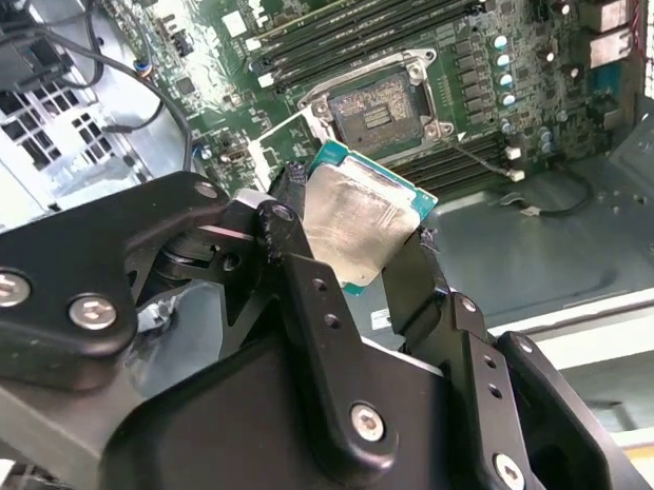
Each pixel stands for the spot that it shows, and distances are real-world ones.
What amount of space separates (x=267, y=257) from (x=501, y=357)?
59 millimetres

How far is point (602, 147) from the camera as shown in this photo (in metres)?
0.32

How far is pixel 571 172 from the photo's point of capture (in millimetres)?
319

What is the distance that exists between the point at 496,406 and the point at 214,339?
279 millimetres

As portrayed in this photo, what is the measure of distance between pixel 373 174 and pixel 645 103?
0.769 ft

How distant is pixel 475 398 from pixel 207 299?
331 mm

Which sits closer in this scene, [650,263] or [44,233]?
[44,233]

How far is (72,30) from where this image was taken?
10.82 inches

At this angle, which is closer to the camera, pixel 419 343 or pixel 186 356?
pixel 419 343

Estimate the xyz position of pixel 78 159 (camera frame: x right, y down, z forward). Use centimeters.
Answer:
(-17.7, -6.1, 29.5)

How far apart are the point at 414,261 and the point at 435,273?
0.01 metres

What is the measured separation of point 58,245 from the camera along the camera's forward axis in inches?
2.65

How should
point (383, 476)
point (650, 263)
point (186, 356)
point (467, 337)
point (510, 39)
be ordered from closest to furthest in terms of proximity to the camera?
point (383, 476), point (467, 337), point (650, 263), point (510, 39), point (186, 356)

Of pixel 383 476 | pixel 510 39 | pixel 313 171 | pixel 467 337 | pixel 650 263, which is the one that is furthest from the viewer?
pixel 510 39

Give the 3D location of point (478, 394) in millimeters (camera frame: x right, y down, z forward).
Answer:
(29, 29, 81)

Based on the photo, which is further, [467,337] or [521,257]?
[521,257]

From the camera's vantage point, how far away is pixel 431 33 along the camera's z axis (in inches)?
10.90

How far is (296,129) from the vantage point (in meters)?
0.32

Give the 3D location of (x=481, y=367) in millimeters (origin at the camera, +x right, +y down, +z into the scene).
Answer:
(33, 26, 90)

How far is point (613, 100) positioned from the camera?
0.948 ft

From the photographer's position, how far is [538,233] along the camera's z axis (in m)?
0.29

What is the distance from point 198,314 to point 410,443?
32.2cm

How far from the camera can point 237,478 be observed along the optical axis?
53 millimetres
